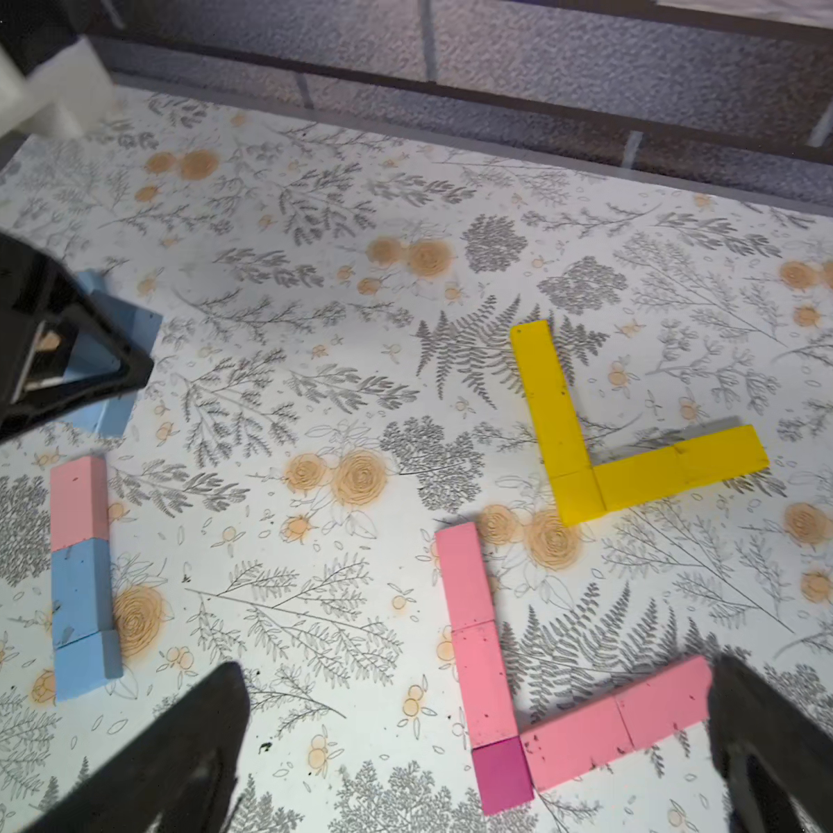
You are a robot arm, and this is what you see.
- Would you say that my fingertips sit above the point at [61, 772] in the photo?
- yes
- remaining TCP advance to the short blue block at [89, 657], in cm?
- 13.8 centimetres
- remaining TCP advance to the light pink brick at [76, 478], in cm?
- 22.2 centimetres
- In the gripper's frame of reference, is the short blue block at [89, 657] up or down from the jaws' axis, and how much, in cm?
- down: 17.0 centimetres
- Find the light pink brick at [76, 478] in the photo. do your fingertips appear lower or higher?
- lower
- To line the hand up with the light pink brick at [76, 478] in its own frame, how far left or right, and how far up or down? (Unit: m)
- left: 0.293 metres, then down: 0.100 metres
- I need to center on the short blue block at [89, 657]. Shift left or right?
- left
